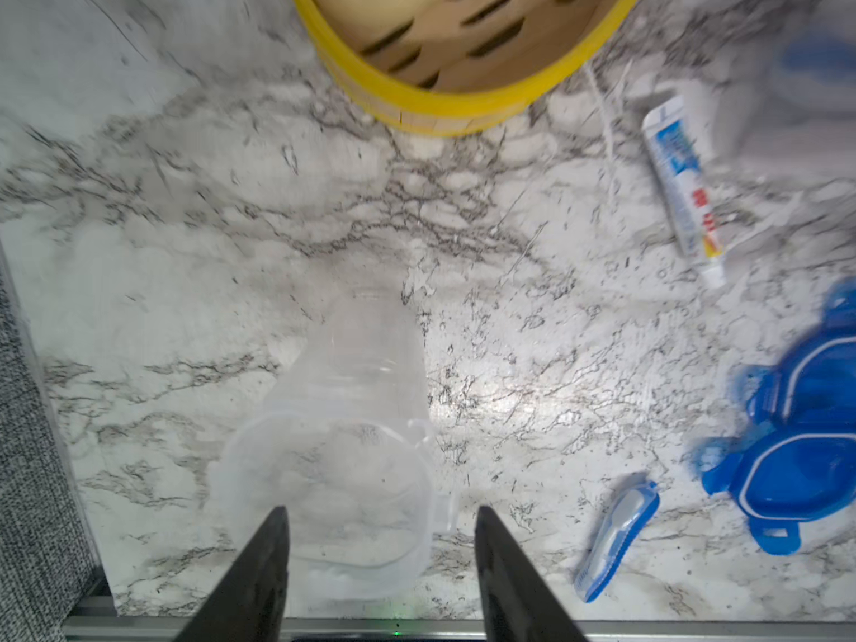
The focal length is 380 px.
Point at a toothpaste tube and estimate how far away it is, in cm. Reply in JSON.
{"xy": [672, 154], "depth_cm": 20.7}
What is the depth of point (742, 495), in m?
0.265
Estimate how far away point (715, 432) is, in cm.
26.4
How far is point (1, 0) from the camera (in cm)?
21.0
